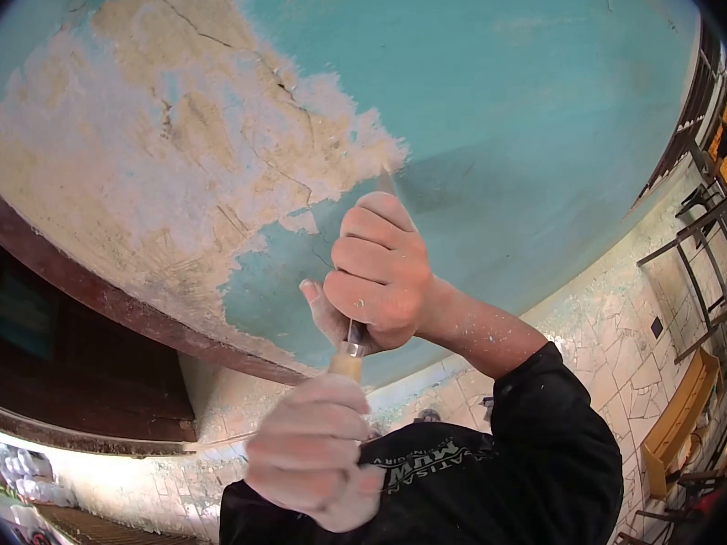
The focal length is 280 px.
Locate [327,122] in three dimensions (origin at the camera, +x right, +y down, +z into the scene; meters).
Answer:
(-0.020, -0.088, 0.146)

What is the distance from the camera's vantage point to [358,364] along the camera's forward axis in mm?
163

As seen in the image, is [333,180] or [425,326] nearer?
[333,180]

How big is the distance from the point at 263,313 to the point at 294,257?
9.5 centimetres

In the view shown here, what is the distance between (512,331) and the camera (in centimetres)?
26.8

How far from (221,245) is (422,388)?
1.270 m

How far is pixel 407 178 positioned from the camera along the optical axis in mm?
211

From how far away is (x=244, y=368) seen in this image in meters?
0.403

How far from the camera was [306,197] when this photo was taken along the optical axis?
0.618 ft

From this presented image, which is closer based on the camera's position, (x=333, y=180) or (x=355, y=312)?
(x=355, y=312)

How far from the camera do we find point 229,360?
1.180ft

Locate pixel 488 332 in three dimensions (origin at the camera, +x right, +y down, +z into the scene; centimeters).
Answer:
(12.1, 5.8, 24.8)

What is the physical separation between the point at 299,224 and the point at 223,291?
0.318 ft

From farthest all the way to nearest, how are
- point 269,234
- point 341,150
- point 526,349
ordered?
1. point 526,349
2. point 269,234
3. point 341,150

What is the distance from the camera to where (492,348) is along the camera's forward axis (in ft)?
0.836

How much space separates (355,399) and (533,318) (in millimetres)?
1416

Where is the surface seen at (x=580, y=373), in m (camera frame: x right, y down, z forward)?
(1.192, 0.552, 1.115)

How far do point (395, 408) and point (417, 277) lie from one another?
124.7cm

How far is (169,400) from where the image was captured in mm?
1039

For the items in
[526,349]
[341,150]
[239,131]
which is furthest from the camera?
[526,349]

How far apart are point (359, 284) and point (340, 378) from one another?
53 mm

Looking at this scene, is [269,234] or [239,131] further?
[269,234]

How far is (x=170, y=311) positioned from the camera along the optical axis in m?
0.212
